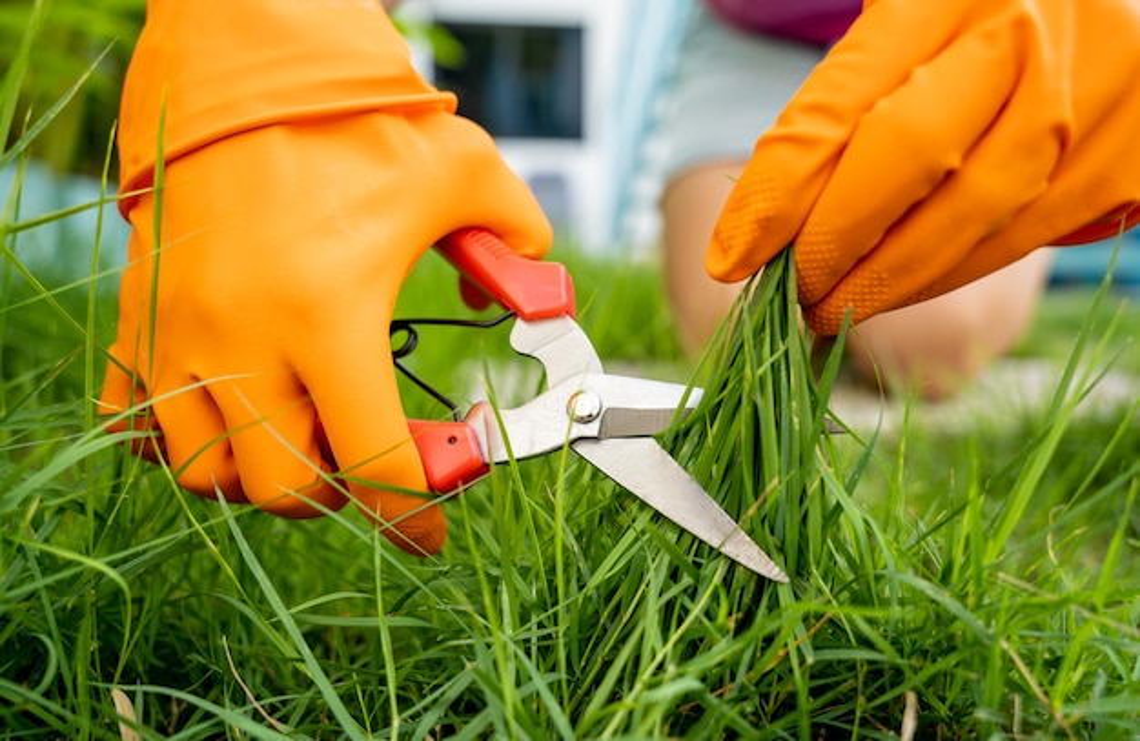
What's the minimum gripper opening that fits around the scissors?
5.9 centimetres

The metal scissor blade at x=676, y=496 is how far from the camera?
51.9 centimetres

Along the viewing direction, how far away is the scissors?
54.7 centimetres

